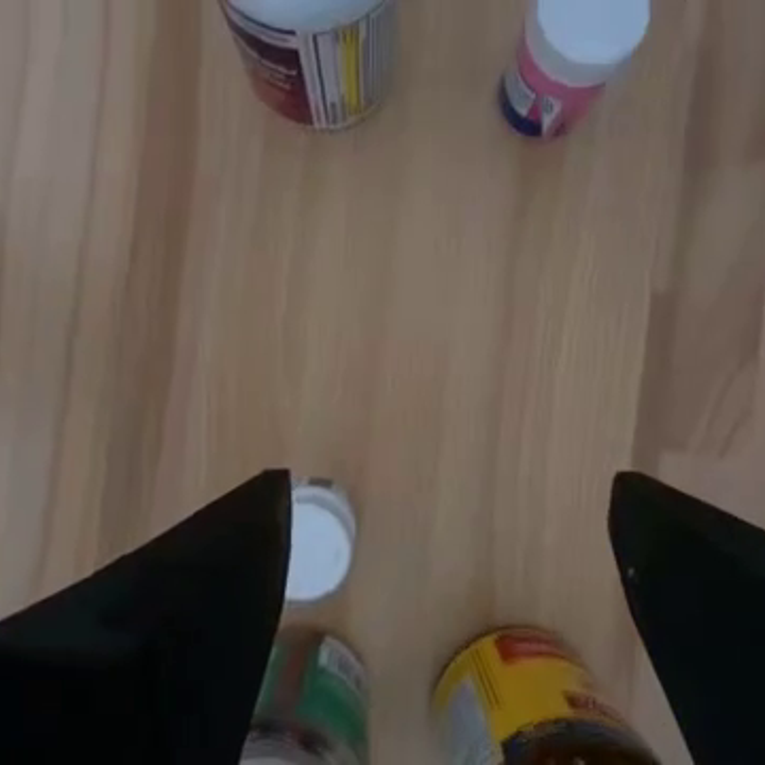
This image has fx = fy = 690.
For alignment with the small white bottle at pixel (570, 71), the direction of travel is right.
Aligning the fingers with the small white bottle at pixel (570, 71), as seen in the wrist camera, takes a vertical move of eight centimetres up.
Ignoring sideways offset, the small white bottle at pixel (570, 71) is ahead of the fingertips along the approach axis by sixteen centimetres.
